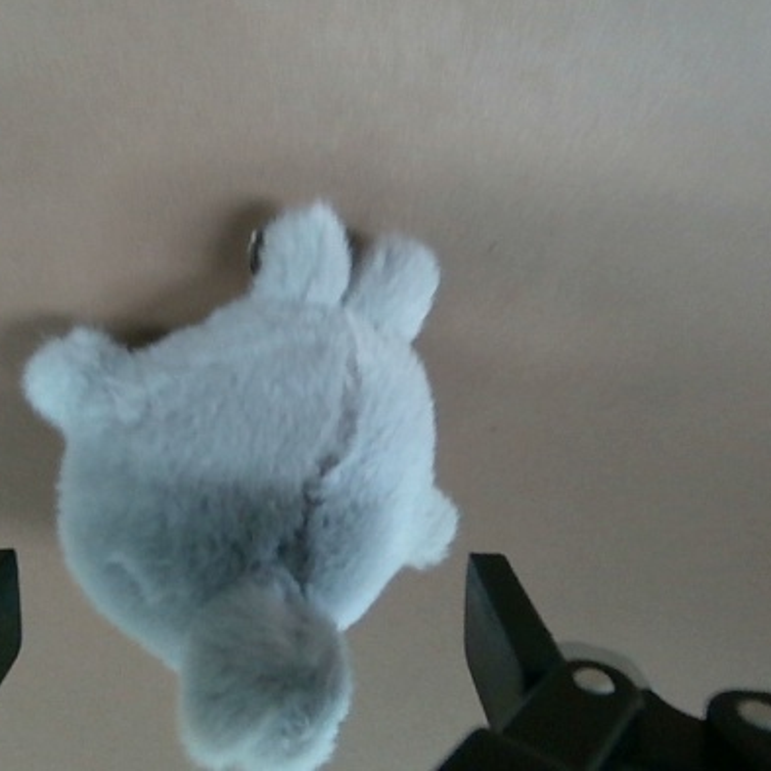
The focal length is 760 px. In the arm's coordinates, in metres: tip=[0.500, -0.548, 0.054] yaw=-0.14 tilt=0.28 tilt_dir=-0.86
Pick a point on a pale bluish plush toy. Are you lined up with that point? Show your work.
Pale bluish plush toy: at (247, 488)
Where the gripper would land: (242, 596)
Error right in the image: about 0.003 m
Error up in the image: about 0.024 m
Image right, in the arm's axes = (cos(yaw), sin(yaw)) = (cos(-0.14), sin(-0.14)) = (0.990, -0.140)
Image up, in the arm's axes = (-sin(yaw), cos(yaw)) = (0.140, 0.990)
Move = error right * image right + error up * image up = 0.003 * (0.990, -0.140) + 0.024 * (0.140, 0.990) = (0.006, 0.023) m
Target = tip + move = (0.500, -0.548) + (0.006, 0.023) = (0.506, -0.525) m
Distance to move = sqrt(0.006^2 + 0.023^2) = 0.024 m
Lined up (within 0.02 m)? 0.024 >= 0.02, so no
